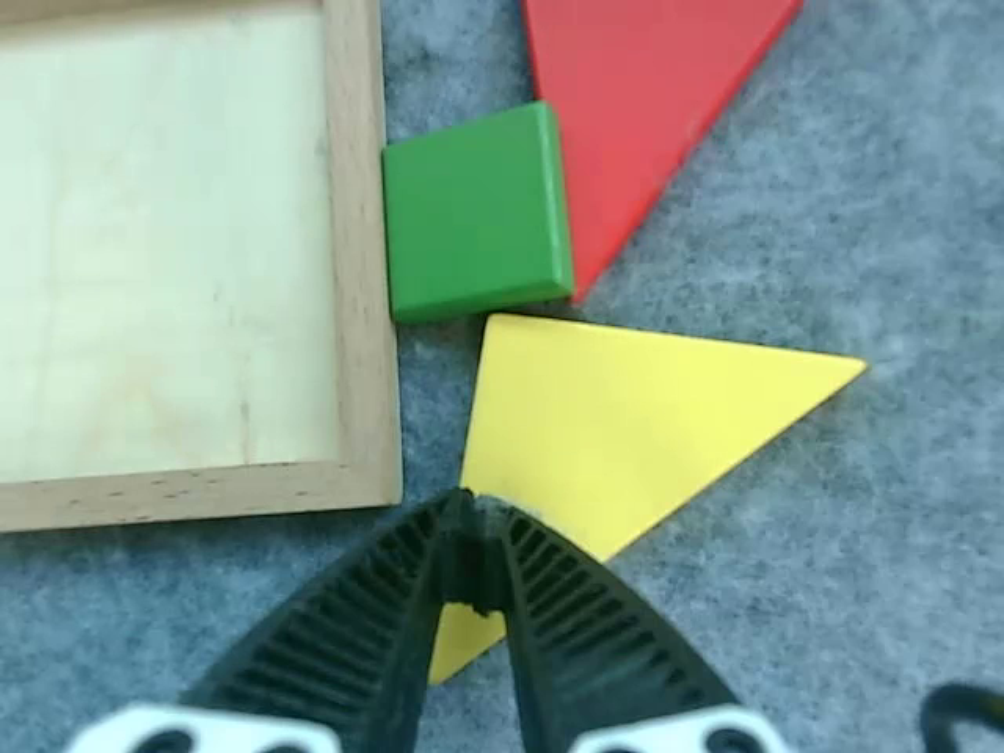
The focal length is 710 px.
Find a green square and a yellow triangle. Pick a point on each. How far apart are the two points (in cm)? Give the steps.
Green square: pixel (474, 209), depth ≈ 13.2 cm
Yellow triangle: pixel (628, 425), depth ≈ 12.5 cm
Gap in the image plane ≈ 4.9 cm
Depth gap = 13.2 - 12.5 = 0.7 cm
Distance = √(gap in the image plane² + depth gap²) = √(4.9² + 0.7²) = 4.9 cm
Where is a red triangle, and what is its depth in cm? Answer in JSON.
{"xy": [636, 87], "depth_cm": 13.5}
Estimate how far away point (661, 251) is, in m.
0.137
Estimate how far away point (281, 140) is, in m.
0.143
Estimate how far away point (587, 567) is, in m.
0.103
